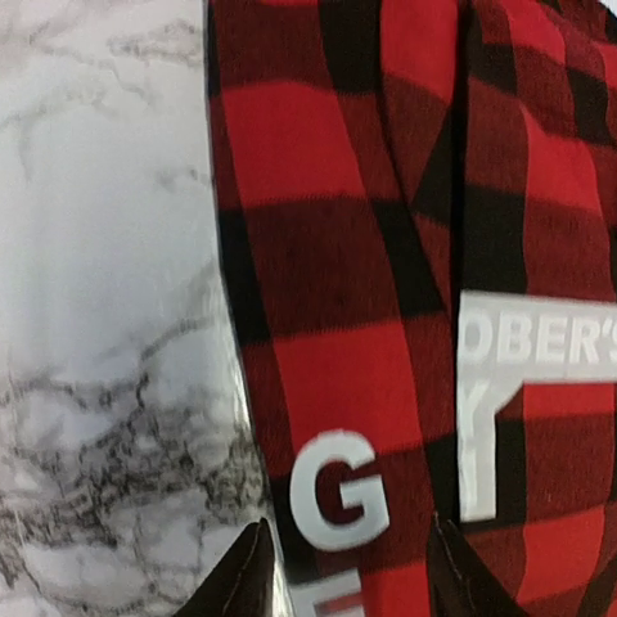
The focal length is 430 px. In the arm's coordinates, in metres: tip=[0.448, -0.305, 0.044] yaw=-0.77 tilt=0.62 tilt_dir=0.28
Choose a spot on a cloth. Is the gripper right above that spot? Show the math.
Cloth: at (417, 153)
Going straight down, the gripper lands at: (322, 510)
Error right in the image ≈ 0.029 m
Error up in the image ≈ 0.105 m
Image right, in the arm's axes = (cos(yaw), sin(yaw)) = (cos(-0.77), sin(-0.77)) = (0.718, -0.696)
Image up, in the arm's axes = (-sin(yaw), cos(yaw)) = (0.696, 0.718)
Move = error right * image right + error up * image up = 0.029 * (0.718, -0.696) + 0.105 * (0.696, 0.718) = (0.094, 0.055) m
Goal = tip + move = (0.448, -0.305) + (0.094, 0.055) = (0.542, -0.250) m
Distance to move = sqrt(0.094^2 + 0.055^2) = 0.109 m
Lined up (within 0.02 m)? 0.109 >= 0.02, so no
